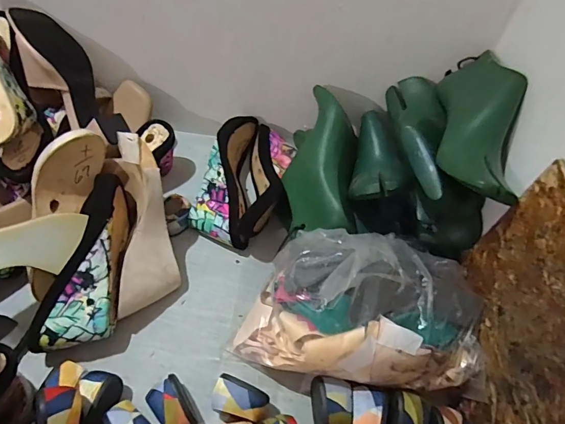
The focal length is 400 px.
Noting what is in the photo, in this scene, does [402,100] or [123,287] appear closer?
[123,287]

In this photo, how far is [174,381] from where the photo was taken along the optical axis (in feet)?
1.46

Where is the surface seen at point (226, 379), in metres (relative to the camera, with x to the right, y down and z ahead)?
(-0.064, 0.190, 0.448)

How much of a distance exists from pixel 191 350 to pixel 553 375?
14.83 inches

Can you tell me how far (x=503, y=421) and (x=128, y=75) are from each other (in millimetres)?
686

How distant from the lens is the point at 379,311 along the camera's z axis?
1.390 feet

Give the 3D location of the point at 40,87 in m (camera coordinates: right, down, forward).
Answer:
(-0.351, -0.180, 0.550)

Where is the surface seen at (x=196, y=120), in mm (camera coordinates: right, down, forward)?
(-157, -167, 711)

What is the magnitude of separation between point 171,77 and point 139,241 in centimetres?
32.8

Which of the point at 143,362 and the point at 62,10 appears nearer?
the point at 143,362

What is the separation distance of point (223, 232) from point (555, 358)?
1.271ft

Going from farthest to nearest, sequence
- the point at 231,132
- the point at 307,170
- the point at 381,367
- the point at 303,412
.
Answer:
the point at 231,132 > the point at 307,170 > the point at 303,412 > the point at 381,367

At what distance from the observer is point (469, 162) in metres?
0.43

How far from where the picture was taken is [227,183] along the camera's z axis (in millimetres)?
588

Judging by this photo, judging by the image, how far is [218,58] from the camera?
68.4 centimetres

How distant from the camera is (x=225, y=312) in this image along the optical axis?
0.54 metres

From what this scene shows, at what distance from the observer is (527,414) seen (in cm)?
36.4

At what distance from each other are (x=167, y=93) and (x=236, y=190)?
0.24 m

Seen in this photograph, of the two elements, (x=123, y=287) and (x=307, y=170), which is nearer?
(x=123, y=287)

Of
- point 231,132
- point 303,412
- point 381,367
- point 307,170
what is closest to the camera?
point 381,367

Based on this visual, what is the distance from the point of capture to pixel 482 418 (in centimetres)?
42.9

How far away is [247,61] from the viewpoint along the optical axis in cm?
68.9

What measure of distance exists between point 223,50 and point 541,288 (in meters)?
0.57
